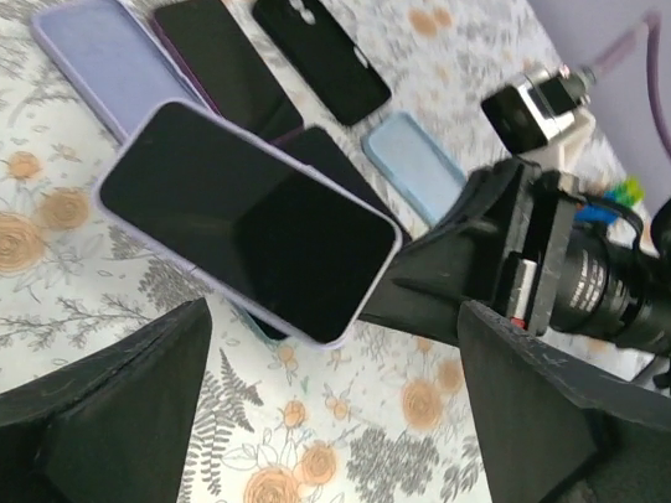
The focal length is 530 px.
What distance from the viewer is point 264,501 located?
1.169ft

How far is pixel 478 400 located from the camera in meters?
0.13

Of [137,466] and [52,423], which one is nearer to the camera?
[52,423]

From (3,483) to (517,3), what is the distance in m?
0.84

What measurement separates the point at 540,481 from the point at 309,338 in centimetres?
16.6

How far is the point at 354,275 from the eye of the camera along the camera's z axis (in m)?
0.25

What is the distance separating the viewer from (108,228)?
36.4cm

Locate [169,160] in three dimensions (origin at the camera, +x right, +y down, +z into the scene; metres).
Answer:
(-0.083, -0.046, 0.268)

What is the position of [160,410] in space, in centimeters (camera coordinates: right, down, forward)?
(-3.6, 3.3, 11.0)

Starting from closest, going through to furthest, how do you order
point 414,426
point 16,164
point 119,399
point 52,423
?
point 52,423 → point 119,399 → point 16,164 → point 414,426

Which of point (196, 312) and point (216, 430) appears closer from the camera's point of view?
point (196, 312)

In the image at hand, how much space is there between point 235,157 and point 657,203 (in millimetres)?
681

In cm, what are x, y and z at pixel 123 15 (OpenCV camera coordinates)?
(-17.0, -18.9, 42.3)

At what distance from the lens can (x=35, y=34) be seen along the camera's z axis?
14.91 inches

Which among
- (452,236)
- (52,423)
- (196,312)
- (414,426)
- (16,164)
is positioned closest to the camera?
(52,423)

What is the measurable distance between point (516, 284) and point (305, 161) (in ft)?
0.83

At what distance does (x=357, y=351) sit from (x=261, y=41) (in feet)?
0.96

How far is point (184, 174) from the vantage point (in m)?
0.27

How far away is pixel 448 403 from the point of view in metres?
0.46

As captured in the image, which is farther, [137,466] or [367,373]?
[367,373]

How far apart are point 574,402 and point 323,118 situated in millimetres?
444

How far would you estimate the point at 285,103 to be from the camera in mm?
470

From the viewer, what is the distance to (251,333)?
39.0cm
